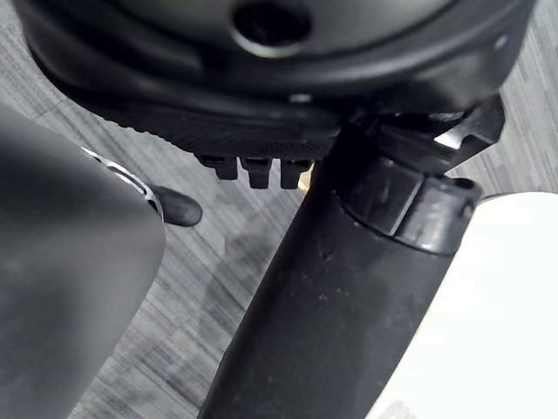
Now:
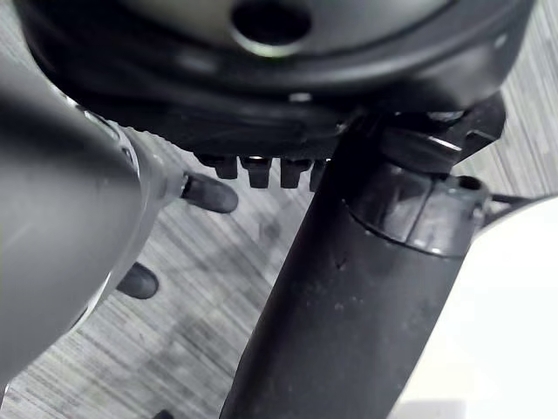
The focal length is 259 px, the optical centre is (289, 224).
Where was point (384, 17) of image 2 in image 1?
on the gripper
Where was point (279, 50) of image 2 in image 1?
moved
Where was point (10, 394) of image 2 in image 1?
out of view
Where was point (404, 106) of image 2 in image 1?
on the gripper
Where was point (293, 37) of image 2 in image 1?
on the gripper
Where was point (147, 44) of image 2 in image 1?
on the gripper
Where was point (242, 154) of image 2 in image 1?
on the gripper
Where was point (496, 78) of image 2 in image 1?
on the gripper
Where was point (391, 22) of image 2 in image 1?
on the gripper
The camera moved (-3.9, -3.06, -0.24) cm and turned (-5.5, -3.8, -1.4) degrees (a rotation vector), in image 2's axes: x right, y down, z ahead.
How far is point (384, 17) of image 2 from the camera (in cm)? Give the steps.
Same point in image 1: it moves with the camera, so can't triangulate
Depth by eye ≈ 3.6 cm
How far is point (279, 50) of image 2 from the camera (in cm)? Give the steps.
Same point in image 1: it moved, so can't triangulate
Depth by eye ≈ 4.1 cm
